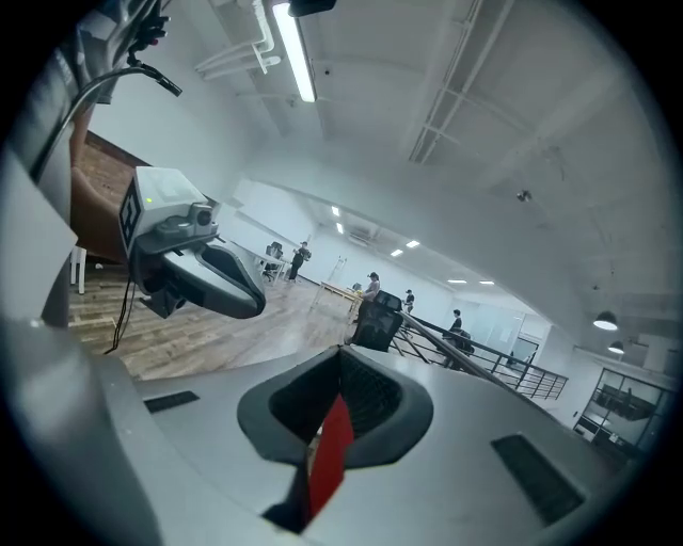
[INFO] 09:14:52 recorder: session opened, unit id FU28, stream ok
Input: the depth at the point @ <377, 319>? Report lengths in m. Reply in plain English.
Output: Roughly 1.84m from the viewpoint.
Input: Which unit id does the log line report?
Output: The log line reports unit id FU28.
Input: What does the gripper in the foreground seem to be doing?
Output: Holding a thin red object
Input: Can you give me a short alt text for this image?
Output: A tilted fisheye view from a gripper holding a red object in a bright room with a wood-look floor.
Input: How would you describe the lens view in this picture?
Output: Round fisheye view with dark corners
